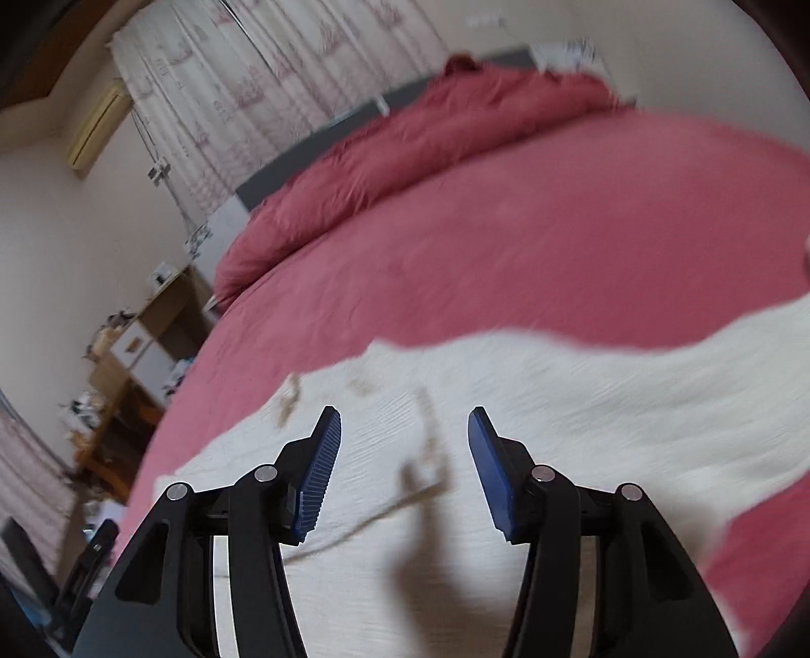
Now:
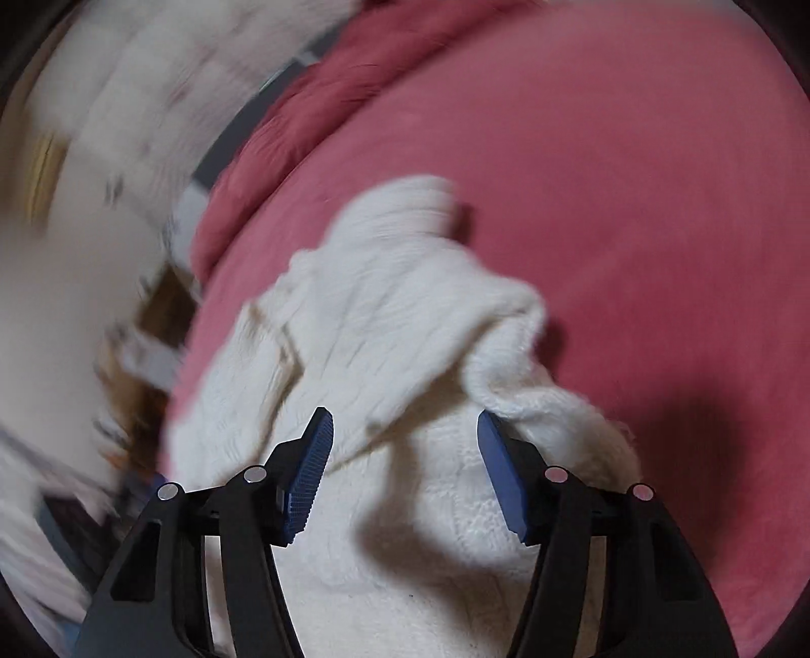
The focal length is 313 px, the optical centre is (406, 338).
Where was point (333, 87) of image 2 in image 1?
[412, 143]
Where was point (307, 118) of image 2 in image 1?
[377, 168]
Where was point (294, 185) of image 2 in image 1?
[350, 238]
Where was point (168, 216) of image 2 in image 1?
[204, 221]
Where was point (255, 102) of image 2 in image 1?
[323, 134]
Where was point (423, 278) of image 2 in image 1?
hidden
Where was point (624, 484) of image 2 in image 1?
on the gripper
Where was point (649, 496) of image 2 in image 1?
on the gripper
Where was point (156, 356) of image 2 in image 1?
[151, 358]
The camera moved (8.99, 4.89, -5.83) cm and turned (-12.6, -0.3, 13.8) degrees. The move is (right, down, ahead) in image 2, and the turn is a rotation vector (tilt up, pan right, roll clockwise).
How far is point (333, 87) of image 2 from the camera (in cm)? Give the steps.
Same point in image 1: (412, 143)
Lens distortion: too large to triangulate
Estimated depth: about 75.0 cm
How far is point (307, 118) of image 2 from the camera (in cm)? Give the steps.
Same point in image 1: (377, 168)
Lens distortion: too large to triangulate
Estimated depth: about 76.5 cm
